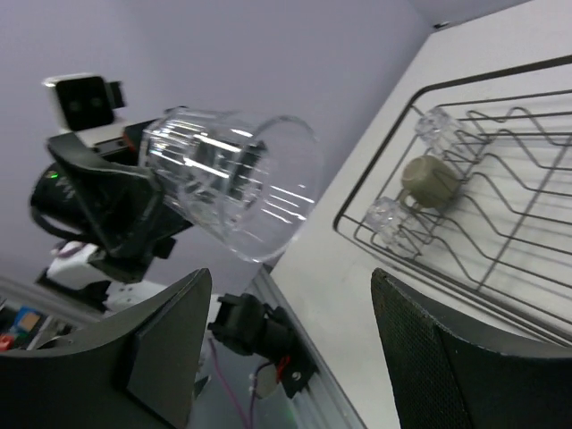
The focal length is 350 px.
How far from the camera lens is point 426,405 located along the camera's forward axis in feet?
0.29

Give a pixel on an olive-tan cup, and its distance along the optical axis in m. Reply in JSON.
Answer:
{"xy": [429, 181], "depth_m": 0.469}

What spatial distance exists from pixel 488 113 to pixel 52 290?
729mm

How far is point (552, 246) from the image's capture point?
0.36 meters

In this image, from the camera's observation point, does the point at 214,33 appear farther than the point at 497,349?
Yes

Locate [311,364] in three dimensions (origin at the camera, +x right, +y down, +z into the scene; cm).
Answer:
(2.9, 22.9, 55.7)

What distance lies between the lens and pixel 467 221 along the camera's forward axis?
1.531ft

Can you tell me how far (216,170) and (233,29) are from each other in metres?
0.69

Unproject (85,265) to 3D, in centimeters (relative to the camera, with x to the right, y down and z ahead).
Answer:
(-28.0, 6.2, 46.9)

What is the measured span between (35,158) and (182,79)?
325mm

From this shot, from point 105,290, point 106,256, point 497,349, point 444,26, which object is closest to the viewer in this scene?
point 497,349

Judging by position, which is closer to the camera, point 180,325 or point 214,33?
point 180,325

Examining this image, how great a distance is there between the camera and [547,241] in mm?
369

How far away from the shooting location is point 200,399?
2.713 ft

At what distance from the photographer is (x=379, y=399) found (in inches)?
17.06

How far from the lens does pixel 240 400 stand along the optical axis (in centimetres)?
68.2

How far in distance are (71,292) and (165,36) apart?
0.51 meters

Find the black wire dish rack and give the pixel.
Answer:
(344,219)

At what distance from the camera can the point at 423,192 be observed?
1.574ft
